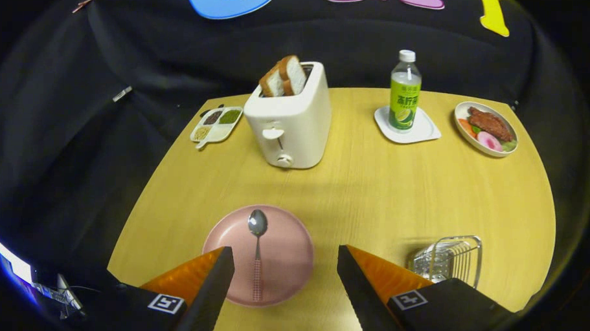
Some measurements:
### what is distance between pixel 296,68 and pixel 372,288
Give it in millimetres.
Around 423 millimetres.

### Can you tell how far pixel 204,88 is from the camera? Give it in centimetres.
The camera is 79.7 centimetres from pixel 204,88.

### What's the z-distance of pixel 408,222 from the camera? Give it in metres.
I'd say 0.311 metres.

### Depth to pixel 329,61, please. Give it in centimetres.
The camera is 59.7 centimetres from pixel 329,61.

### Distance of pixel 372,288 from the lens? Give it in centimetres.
Looks like 8.4 centimetres.

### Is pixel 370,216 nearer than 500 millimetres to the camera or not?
Yep.

